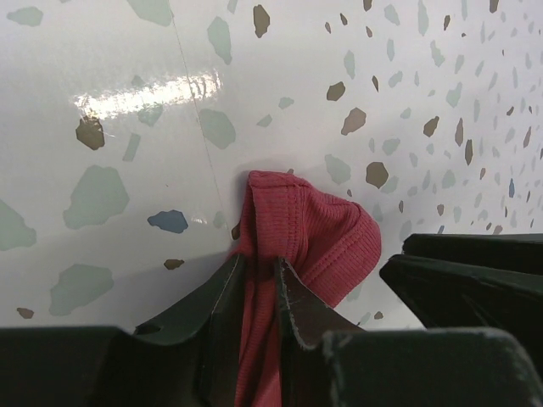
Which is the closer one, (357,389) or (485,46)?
(357,389)

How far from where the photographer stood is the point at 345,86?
0.569 feet

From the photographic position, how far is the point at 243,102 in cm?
14.1

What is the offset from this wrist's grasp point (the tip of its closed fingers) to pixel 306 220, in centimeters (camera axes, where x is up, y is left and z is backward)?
(1.8, -2.1, 0.1)

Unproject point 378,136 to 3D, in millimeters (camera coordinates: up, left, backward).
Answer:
(42, -60, -196)

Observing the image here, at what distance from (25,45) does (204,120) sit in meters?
0.06

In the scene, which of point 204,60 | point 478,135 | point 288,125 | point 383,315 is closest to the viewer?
point 204,60

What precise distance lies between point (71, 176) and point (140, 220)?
27 millimetres

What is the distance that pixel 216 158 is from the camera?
0.455 ft

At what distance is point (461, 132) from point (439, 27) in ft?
0.26

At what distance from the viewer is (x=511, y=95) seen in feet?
0.95

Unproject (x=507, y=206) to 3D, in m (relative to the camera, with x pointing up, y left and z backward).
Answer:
(0.000, -0.230, -0.326)

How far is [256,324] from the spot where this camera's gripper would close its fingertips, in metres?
0.03

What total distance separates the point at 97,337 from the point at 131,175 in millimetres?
98

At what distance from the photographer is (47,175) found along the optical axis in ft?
0.35

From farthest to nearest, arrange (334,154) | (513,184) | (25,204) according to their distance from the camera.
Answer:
1. (513,184)
2. (334,154)
3. (25,204)

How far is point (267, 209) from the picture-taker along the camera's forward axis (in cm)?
14.0

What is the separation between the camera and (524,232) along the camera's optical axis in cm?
36.5

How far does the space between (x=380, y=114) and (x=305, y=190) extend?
0.271ft

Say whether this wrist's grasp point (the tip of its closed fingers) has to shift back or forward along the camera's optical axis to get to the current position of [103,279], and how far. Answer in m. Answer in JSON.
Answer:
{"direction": "back", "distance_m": 0.027}

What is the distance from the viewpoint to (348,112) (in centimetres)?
17.8

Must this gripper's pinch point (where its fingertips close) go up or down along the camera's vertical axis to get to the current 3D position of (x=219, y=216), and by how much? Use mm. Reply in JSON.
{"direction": "up", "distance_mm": 20}

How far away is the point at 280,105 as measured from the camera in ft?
0.50

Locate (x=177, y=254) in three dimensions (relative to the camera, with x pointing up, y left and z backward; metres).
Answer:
(-0.020, 0.041, -0.136)

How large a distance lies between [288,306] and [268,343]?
77mm

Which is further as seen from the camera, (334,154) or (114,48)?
(334,154)

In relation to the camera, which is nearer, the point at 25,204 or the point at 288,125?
the point at 25,204
